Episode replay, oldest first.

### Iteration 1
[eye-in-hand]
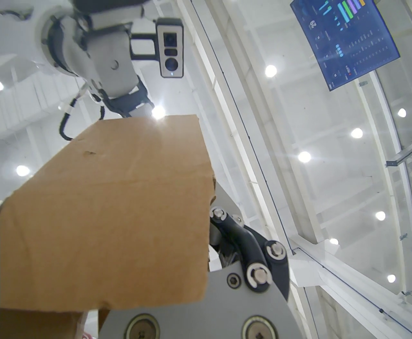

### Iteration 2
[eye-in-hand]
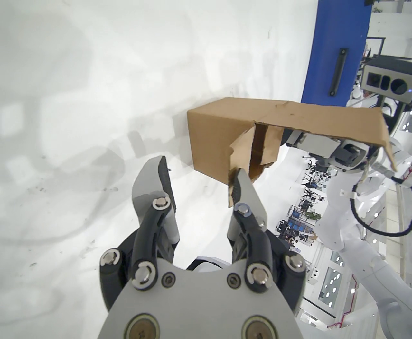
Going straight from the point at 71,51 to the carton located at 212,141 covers 0.13 meters.
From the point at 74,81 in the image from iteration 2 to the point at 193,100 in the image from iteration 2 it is 0.11 meters.
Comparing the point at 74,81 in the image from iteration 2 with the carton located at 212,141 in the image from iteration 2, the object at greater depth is the carton located at 212,141 in the image from iteration 2.
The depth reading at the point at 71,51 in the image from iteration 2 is 0.09 meters.
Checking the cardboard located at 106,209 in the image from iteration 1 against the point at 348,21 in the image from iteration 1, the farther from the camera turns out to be the point at 348,21 in the image from iteration 1.
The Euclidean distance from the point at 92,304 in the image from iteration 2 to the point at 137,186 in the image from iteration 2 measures 0.18 meters.
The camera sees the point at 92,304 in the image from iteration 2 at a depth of 0.16 meters.
